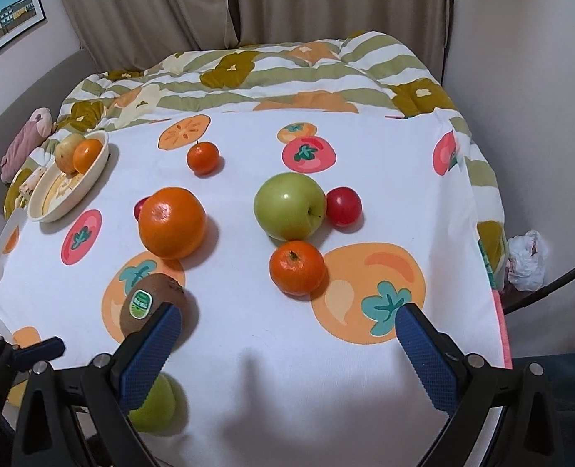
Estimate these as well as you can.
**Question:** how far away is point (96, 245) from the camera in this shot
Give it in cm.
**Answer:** 23.6 centimetres

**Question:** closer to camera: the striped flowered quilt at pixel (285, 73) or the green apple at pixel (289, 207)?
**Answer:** the green apple

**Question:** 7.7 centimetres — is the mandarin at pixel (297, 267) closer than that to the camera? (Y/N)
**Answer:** N

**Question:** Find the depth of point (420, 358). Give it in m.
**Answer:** 0.083 metres

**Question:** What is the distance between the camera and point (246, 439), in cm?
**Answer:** 12.8 centimetres

